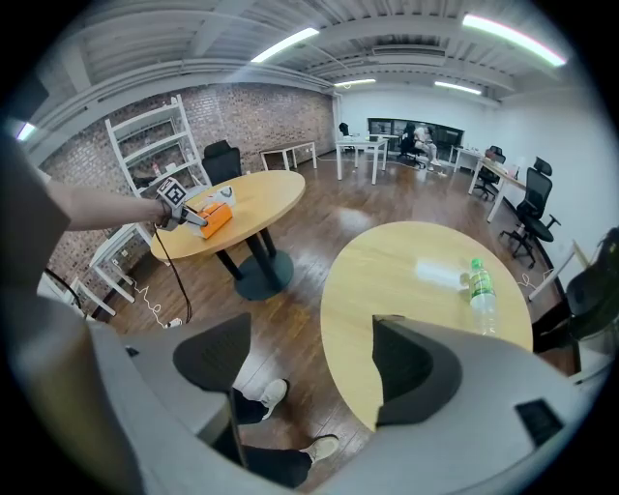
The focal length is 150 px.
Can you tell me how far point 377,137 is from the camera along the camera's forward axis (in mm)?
2066

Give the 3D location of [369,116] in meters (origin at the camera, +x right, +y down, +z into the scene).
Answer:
(2.173, -4.613, 4.049)

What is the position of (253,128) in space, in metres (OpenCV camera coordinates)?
(-1.253, -2.583, 2.627)

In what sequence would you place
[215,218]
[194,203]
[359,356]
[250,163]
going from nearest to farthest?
[359,356] < [215,218] < [194,203] < [250,163]

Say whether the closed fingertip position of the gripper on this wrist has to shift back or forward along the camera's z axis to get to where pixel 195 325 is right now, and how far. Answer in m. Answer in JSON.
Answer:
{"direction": "back", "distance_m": 0.056}

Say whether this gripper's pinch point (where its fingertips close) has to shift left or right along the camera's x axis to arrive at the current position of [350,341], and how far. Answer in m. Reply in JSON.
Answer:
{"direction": "right", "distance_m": 0.079}

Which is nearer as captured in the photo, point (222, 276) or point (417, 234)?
point (417, 234)

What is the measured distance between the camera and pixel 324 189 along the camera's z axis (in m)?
2.49

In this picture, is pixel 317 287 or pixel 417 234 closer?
pixel 417 234

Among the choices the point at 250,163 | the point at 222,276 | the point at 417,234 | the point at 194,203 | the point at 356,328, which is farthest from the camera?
the point at 250,163

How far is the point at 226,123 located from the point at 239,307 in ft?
10.71

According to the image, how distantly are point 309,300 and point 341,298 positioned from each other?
2.640 feet

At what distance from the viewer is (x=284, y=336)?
849 millimetres

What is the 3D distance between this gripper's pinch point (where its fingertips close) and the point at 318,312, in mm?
950

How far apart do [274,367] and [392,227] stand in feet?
3.20

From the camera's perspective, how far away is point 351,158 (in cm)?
435.9

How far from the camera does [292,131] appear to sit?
11.564 ft

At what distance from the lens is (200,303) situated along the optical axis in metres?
1.09

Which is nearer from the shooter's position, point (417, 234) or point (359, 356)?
point (359, 356)

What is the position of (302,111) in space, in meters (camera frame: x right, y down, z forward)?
(-0.236, -4.012, 3.517)

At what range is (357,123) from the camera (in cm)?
449.6

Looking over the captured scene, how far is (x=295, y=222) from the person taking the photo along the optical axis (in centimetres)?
181.9

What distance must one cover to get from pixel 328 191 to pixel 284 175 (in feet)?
5.36

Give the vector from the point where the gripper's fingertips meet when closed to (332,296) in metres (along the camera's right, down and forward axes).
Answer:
(0.054, 0.059, 0.190)

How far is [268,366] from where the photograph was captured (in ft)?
2.34

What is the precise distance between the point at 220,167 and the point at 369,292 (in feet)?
6.88

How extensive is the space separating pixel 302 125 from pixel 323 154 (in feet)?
5.15
